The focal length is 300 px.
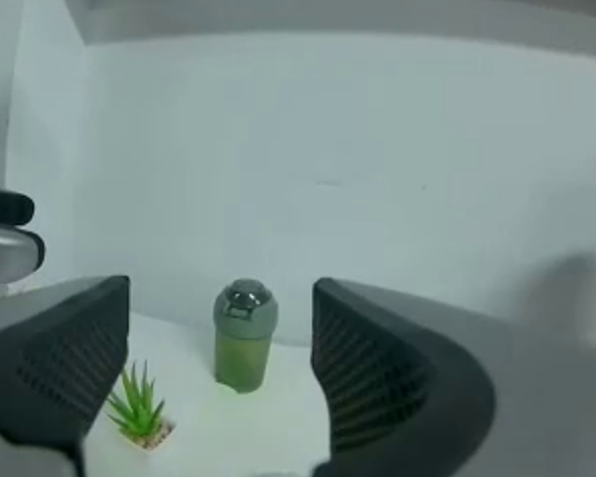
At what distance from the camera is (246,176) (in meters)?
0.560

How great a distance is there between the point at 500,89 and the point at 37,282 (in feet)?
3.320

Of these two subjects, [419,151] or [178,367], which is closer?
[178,367]

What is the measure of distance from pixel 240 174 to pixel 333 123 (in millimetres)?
196

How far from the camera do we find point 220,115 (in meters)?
0.527

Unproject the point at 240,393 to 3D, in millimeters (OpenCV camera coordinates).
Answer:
(-71, 223, 437)

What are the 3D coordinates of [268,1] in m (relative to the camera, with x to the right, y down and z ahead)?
(-0.035, -0.440, 0.456)

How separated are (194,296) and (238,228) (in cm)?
18.0

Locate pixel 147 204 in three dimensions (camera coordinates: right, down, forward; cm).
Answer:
(-30.7, -5.8, 58.2)

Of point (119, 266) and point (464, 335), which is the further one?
point (119, 266)

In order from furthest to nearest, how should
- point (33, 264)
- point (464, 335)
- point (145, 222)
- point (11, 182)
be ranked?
point (145, 222) → point (11, 182) → point (33, 264) → point (464, 335)

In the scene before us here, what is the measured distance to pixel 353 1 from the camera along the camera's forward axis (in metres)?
0.456

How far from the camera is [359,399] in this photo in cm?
9.0

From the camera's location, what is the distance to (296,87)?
509 millimetres

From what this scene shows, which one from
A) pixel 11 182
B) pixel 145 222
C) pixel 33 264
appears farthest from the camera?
pixel 145 222

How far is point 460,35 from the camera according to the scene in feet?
1.554

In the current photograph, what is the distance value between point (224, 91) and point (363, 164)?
294 millimetres

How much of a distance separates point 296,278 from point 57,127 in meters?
0.587

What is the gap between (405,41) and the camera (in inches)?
18.88

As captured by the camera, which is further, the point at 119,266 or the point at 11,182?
the point at 119,266

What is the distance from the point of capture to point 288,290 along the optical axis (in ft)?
2.026

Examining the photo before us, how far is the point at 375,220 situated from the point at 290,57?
33.9 cm

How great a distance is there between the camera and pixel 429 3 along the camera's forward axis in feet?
1.492
